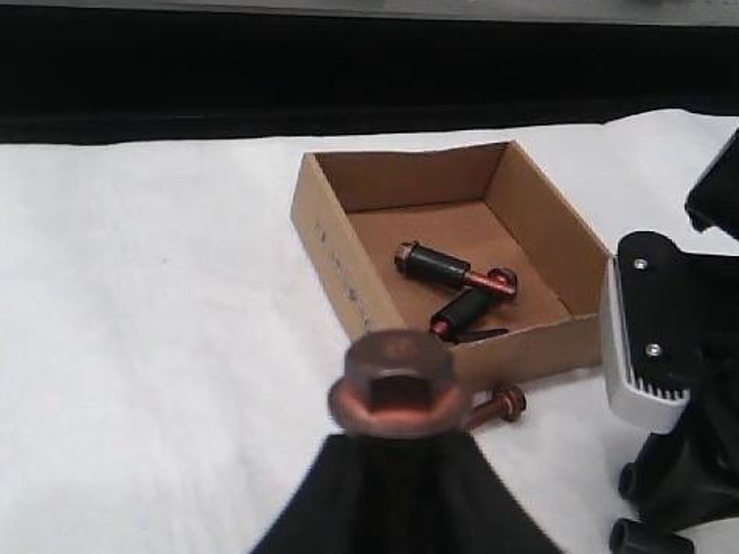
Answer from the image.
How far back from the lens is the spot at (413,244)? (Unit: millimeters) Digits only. 445
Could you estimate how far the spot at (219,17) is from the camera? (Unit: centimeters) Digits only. 51.4
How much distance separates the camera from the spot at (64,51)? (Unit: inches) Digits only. 19.2
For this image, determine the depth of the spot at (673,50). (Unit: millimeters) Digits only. 717
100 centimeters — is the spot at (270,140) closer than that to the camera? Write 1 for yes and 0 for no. 1
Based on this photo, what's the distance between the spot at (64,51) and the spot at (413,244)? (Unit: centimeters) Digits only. 25.2
